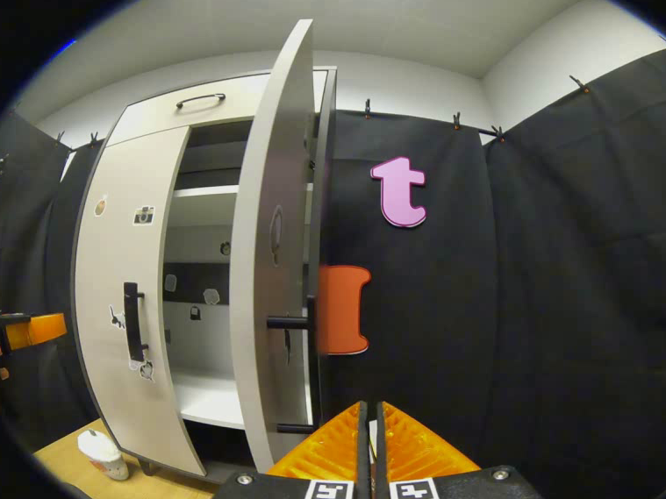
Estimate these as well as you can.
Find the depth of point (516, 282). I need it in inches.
34.4
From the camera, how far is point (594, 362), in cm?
46.2
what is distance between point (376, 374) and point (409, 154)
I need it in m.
0.926
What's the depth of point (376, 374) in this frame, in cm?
82.4
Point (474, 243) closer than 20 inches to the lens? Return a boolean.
false
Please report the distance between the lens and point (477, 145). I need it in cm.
108.2
